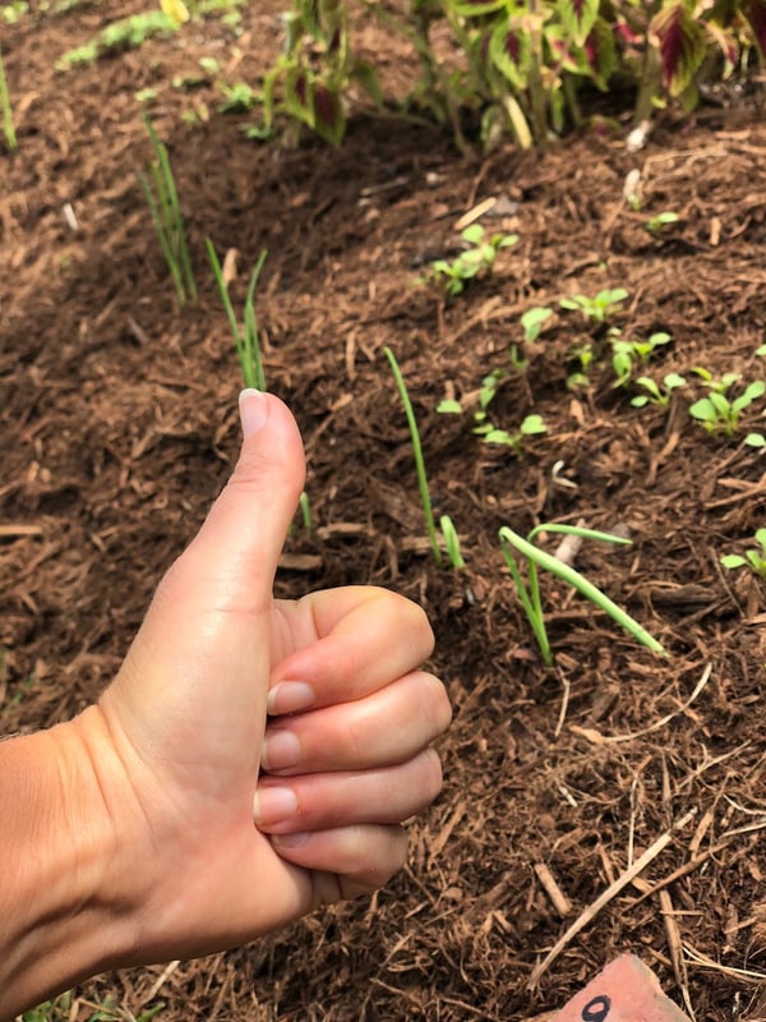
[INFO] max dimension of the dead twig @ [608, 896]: 9.7 cm
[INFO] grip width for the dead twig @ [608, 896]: 0.4 cm
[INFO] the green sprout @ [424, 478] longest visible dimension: 10.3 cm
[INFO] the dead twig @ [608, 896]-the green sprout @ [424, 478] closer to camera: The dead twig
